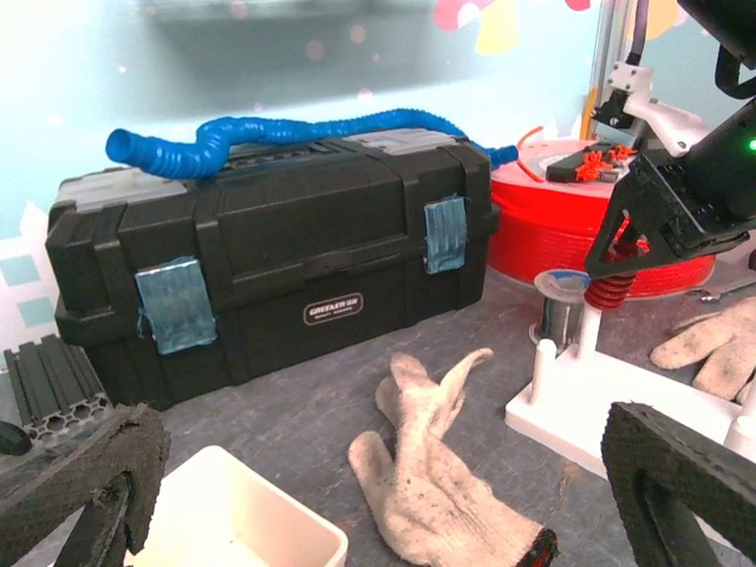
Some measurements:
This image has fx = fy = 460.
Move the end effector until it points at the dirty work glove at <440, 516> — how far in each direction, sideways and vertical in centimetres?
right 3.1 and down 17.1
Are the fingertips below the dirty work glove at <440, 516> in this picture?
no
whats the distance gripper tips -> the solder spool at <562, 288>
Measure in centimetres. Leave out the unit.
38.5
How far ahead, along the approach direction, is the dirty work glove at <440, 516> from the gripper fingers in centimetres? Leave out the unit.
11.8
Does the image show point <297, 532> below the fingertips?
yes
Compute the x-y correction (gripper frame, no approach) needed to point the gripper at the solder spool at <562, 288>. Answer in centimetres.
right 16.6 and down 11.9
